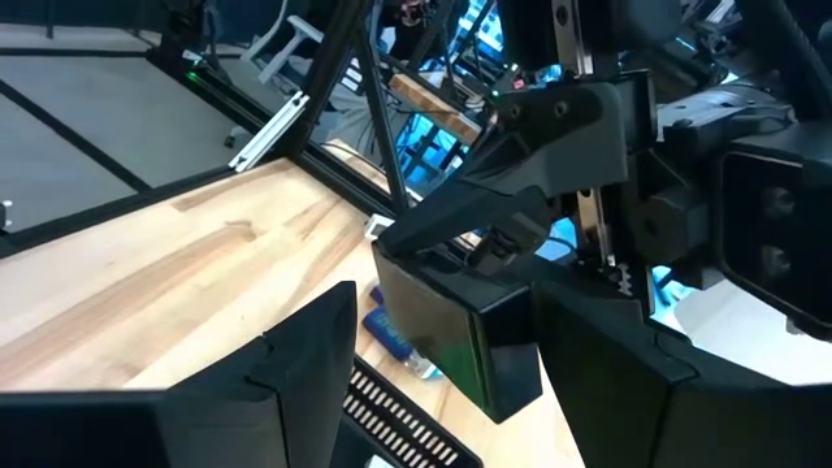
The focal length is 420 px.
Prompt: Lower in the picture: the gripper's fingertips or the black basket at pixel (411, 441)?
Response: the black basket at pixel (411, 441)

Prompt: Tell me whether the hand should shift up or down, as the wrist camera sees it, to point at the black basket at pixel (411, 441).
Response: down

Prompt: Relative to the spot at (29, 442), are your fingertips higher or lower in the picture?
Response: higher

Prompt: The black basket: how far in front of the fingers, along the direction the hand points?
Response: 17.5 centimeters

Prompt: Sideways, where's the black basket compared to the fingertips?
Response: 1.2 centimeters to the left

